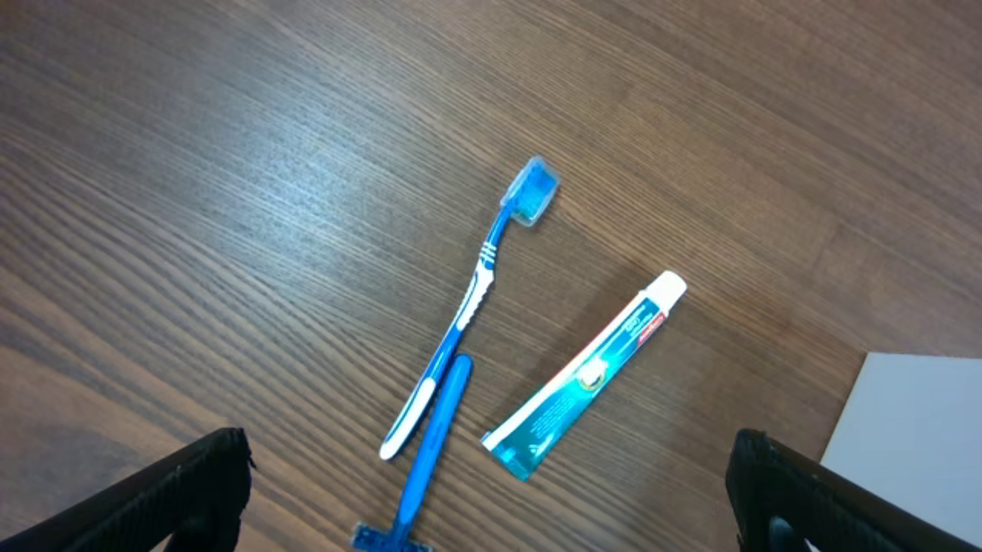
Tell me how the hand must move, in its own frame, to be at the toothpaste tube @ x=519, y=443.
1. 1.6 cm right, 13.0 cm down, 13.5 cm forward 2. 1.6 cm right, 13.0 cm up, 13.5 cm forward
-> 1
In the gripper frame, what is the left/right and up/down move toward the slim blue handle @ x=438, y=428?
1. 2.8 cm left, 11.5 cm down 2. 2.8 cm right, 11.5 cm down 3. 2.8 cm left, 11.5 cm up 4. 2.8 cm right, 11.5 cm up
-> 1
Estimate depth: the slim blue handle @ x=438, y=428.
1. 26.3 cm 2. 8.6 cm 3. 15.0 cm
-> 1
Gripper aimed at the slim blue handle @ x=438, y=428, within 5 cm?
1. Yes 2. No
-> 2
